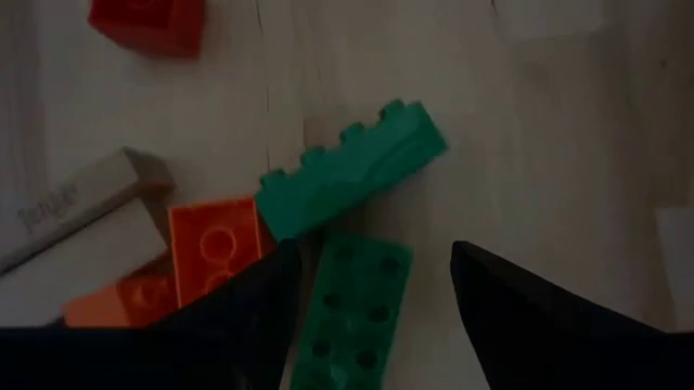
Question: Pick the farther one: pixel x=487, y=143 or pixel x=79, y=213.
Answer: Pixel x=487, y=143.

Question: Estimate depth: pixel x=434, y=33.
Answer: 5.9 inches.

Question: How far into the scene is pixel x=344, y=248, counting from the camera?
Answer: 4.9 inches.

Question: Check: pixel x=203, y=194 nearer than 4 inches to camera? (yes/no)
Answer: No.

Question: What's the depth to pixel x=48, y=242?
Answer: 5.1 inches.

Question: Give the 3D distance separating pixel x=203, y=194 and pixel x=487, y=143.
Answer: 4.8 inches.

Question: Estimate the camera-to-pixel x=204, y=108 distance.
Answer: 5.9 inches.

